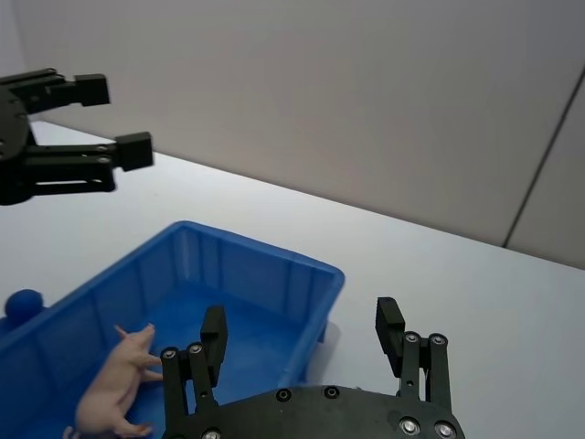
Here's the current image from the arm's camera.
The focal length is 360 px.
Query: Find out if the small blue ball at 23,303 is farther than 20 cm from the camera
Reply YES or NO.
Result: YES
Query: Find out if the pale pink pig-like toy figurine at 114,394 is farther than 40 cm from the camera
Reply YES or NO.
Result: NO
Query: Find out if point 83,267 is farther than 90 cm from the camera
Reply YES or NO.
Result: NO
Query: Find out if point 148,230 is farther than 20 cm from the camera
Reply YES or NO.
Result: YES
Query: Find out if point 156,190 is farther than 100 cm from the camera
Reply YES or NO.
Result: NO
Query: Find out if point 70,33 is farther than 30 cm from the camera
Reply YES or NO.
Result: YES
